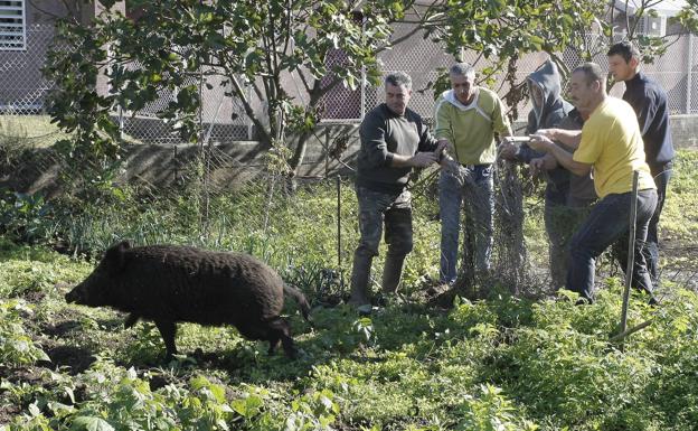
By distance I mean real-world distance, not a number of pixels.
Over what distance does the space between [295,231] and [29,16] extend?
33.9ft

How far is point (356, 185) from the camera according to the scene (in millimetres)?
8711

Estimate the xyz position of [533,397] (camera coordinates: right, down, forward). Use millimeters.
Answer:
(1146, 1136, 6133)

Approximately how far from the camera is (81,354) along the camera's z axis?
6.98m

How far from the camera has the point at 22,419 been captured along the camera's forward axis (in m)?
4.86

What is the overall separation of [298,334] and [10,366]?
232cm

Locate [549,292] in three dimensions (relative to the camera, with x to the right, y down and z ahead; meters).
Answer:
(1.75, 0.67, 8.58)

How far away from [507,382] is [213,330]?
246 cm

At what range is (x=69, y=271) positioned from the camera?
9594 mm

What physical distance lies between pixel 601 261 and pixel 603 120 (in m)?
2.10

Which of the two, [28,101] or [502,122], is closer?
[502,122]

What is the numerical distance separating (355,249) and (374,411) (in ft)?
12.4

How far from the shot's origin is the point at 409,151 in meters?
8.55

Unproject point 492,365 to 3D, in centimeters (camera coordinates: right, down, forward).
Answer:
(98, 103, 675)

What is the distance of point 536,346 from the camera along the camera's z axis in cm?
664

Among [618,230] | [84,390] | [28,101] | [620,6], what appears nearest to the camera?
[84,390]

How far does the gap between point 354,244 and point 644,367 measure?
4.37 meters

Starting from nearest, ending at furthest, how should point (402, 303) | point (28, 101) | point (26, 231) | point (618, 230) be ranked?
point (618, 230) → point (402, 303) → point (26, 231) → point (28, 101)

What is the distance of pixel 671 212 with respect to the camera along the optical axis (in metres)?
13.8

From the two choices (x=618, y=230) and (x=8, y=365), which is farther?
(x=618, y=230)

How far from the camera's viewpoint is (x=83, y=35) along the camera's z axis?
1050 centimetres

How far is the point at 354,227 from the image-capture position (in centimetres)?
1055
